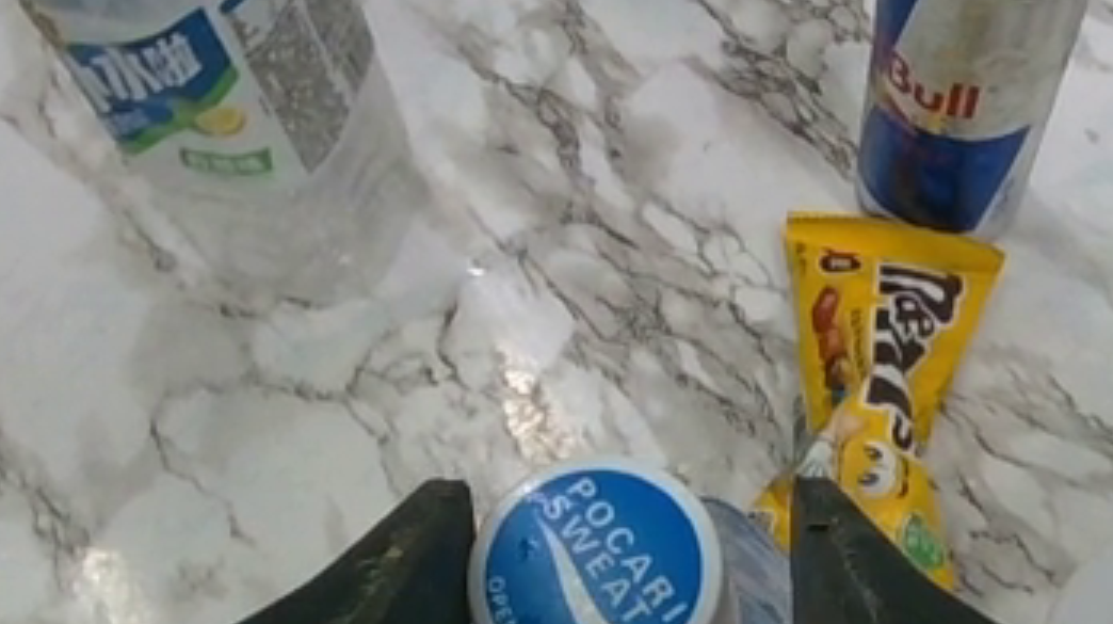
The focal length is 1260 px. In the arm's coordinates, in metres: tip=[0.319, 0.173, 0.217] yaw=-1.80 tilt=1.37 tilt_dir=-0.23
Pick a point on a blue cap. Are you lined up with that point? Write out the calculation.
Blue cap: at (599, 590)
Spot straight below the gripper: (628, 512)
Gap right in the image ≈ -0.003 m
Gap up in the image ≈ -0.013 m
Image right, in the arm's axes = (cos(yaw), sin(yaw)) = (cos(-1.80), sin(-1.80)) = (-0.227, -0.974)
Image up, in the arm's axes = (-sin(yaw), cos(yaw)) = (0.974, -0.227)
Move = gap right × image right + gap up × image up = -0.003 × (-0.227, -0.974) + (-0.013) × (0.974, -0.227) = (-0.012, 0.006) m
Target = tip + move = (0.319, 0.173) + (-0.012, 0.006) = (0.307, 0.179) m
Distance to move = √((-0.012)² + 0.006²) = 0.013 m
Lined up (within 0.02 m)? 0.013 < 0.02, so yes
